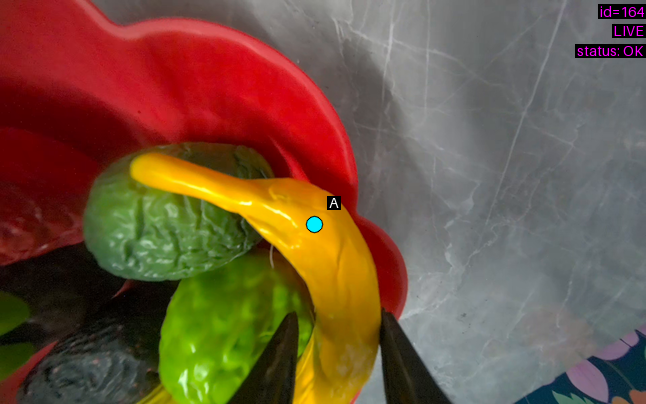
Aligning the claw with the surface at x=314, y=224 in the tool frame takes 0.5 centimetres to the left and 4.7 centimetres up.
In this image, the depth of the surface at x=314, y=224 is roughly 7.2 centimetres.
